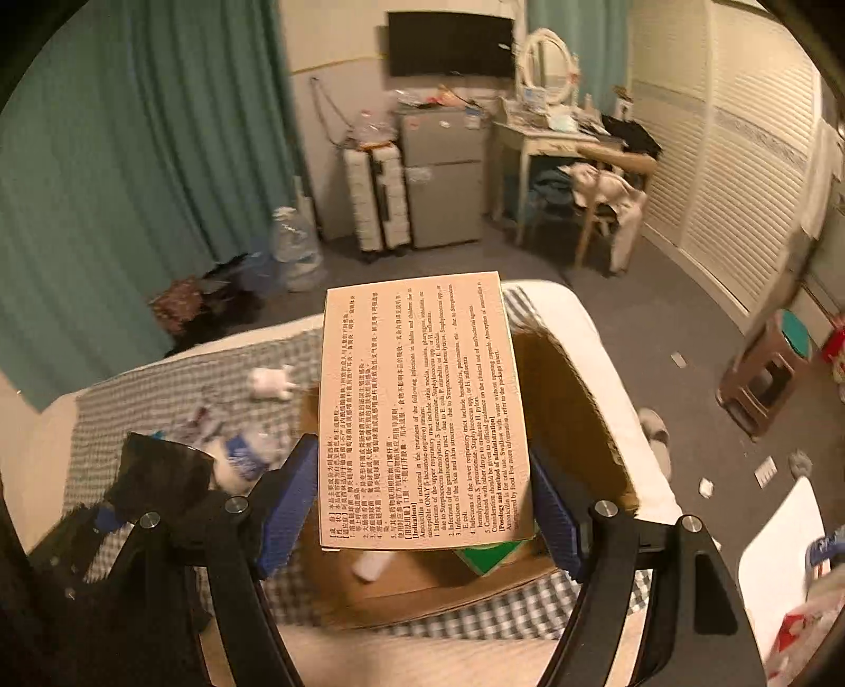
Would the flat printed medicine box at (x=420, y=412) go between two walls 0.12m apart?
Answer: Yes
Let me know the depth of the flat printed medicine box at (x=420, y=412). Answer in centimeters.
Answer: 11
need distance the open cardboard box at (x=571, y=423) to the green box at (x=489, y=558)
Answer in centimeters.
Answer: 17
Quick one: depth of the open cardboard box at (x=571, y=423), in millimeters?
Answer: 328
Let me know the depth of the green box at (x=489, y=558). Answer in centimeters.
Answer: 27
